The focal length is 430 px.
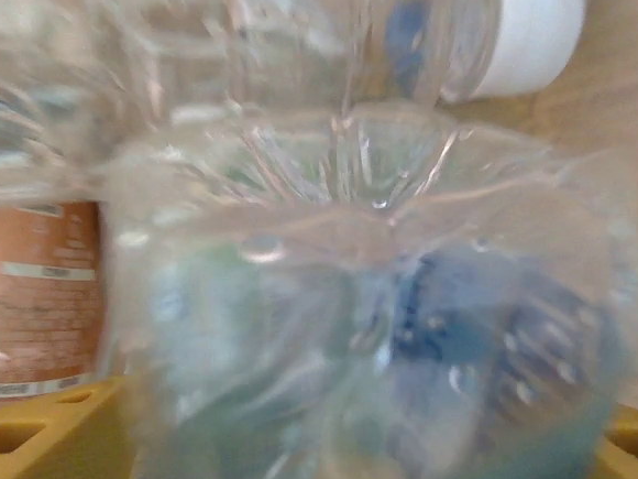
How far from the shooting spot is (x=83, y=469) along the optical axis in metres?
0.073

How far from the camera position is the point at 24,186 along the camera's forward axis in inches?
4.65

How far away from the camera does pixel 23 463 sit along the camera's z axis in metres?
0.060

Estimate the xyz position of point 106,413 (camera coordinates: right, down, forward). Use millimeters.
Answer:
(-40, 33, 80)

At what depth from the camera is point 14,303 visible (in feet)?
0.369

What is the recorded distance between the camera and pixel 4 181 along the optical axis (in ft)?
0.384

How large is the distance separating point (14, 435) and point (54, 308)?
0.176ft

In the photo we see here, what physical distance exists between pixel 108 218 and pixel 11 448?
0.068 metres

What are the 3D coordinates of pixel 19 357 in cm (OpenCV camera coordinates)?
(-7.9, 3.1, 11.2)

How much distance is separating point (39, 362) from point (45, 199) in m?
0.045

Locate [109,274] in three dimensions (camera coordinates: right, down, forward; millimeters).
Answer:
(-63, 11, 129)

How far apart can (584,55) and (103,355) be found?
0.505 feet

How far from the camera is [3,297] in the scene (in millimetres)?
111

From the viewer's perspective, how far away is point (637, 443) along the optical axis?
7.0 centimetres

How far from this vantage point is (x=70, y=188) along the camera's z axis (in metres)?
0.123

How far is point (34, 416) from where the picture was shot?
0.238ft
